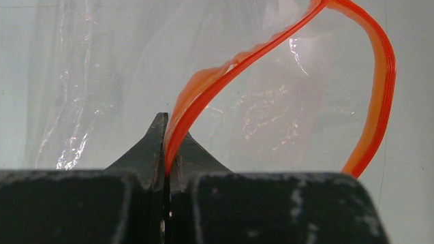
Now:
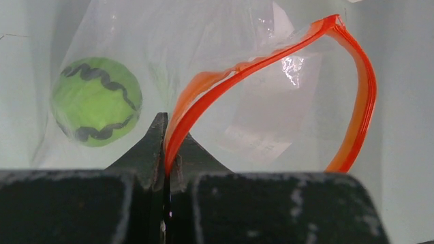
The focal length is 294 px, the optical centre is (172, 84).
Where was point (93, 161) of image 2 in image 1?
hidden
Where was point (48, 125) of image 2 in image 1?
[139, 106]
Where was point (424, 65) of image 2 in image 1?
out of view
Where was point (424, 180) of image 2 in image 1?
out of view
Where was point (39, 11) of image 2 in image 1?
out of view
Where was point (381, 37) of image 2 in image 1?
out of view
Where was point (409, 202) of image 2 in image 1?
out of view
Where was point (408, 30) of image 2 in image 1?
out of view
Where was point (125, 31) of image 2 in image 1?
[229, 2]
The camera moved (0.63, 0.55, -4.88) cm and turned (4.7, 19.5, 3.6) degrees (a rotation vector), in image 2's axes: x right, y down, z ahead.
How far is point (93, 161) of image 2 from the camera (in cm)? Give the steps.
In image 1: hidden, so can't triangulate
Depth by eye ~ 32.6 cm
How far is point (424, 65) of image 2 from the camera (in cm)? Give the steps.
In image 1: out of view, so can't triangulate
Depth by eye ~ 54.2 cm
